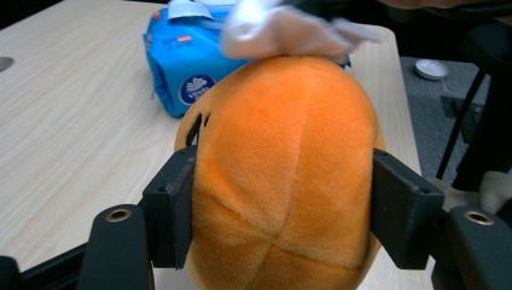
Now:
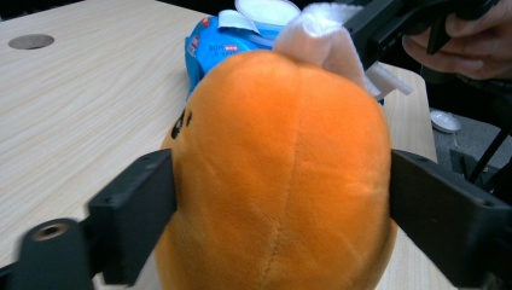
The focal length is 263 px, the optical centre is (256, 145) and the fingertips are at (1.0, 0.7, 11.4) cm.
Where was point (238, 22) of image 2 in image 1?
[188, 10]
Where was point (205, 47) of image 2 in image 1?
[159, 42]
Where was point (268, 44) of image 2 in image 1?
[222, 27]
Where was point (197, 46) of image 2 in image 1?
[151, 42]
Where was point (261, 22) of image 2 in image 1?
[214, 4]
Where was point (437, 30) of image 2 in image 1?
out of view
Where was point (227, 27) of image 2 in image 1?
[177, 17]
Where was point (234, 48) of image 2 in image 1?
[188, 38]
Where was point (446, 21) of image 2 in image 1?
out of view
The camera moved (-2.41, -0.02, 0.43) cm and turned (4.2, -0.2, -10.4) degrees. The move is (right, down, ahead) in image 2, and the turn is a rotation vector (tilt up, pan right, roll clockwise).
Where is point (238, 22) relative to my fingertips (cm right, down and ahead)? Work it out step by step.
Match in image 1: (188, 10)
Lens distortion: small
Corrected for the turn = (188, 10) rotated by (-4.2, 0.2, 10.4) degrees = (214, 24)
Parallax in x = 214 - 238 = -24 px
Pixels from centre = 214 - 256 = -42 px
Depth = (focal length * move right - pixels from centre * move ahead) / parallax = (263 * (-2.41) - (-42) * 0.43) / (-24) = (-633.83 - (-18.06)) / (-24) = -615.77 / (-24) = 25.7 cm
Right of the camera = (x - centre x) * depth / focal length = (238 - 256) * 25.7 / 263 = -1.8 cm
Down from the camera = (y - centre y) * depth / focal length = (22 - 145) * 25.7 / 263 = -12.0 cm
Offset = (right, down, depth) - fingertips = (-1.8, -12.0, 25.7) - (1.0, 0.7, 11.4) = (-2.8, -12.7, 14.3) cm
Between the fingers? no
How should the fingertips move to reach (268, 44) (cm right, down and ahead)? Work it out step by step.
Match in image 1: (222, 27)
Lens distortion: small
Corrected for the turn = (222, 27) rotated by (-4.2, 0.2, 10.4) degrees = (243, 45)
Parallax in x = 243 - 268 = -25 px
Pixels from centre = 243 - 256 = -13 px
Depth = (focal length * move right - pixels from centre * move ahead) / parallax = (263 * (-2.41) - (-13) * 0.43) / (-25) = (-633.83 - (-5.59)) / (-25) = -628.24 / (-25) = 25.1 cm
Right of the camera = (x - centre x) * depth / focal length = (268 - 256) * 25.1 / 263 = 1.1 cm
Down from the camera = (y - centre y) * depth / focal length = (44 - 145) * 25.1 / 263 = -9.6 cm
Offset = (right, down, depth) - fingertips = (1.1, -9.6, 25.1) - (1.0, 0.7, 11.4) = (0.1, -10.3, 13.7) cm
Between the fingers? no
